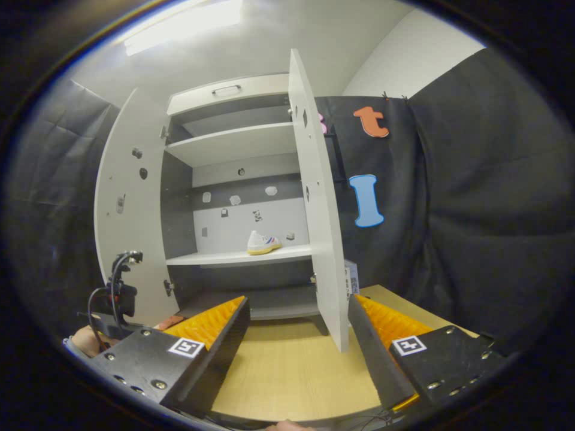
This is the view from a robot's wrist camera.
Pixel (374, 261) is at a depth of 970 millimeters.
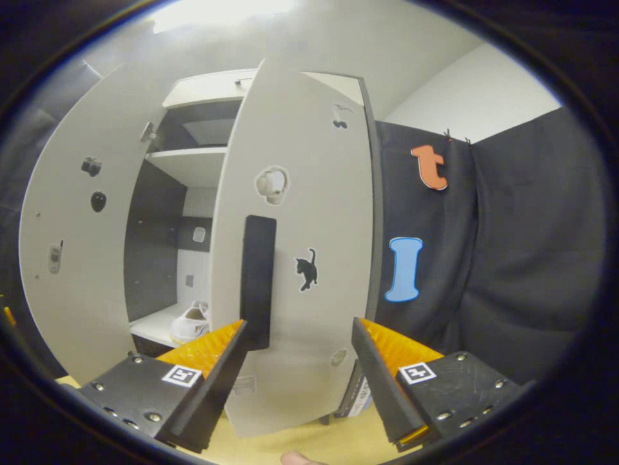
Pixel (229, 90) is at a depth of 365 millimeters.
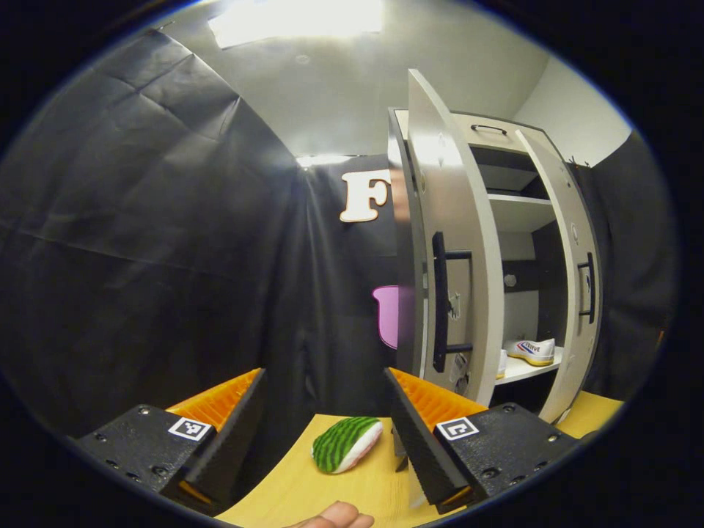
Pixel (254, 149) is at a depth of 623 millimeters.
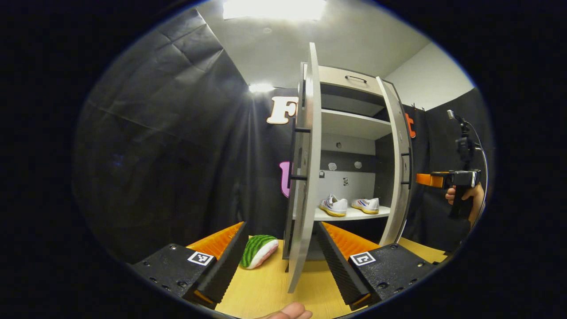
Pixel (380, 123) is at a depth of 507 millimeters.
